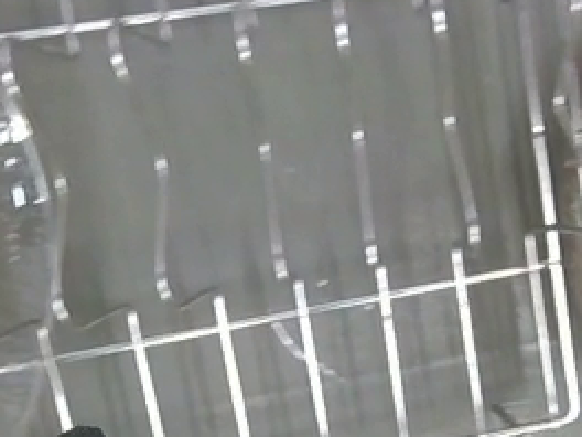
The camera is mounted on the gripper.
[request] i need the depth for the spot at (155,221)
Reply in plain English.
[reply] Around 33 cm.
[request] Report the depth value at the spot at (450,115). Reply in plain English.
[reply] The camera is 35 cm from the spot at (450,115).
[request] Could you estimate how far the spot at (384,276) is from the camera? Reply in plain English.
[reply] Its depth is about 34 cm.
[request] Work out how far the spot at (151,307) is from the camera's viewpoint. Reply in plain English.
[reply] 33 cm.
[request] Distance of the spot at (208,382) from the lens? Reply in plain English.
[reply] I'd estimate 33 cm.
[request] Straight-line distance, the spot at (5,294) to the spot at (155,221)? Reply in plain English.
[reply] Approximately 6 cm.
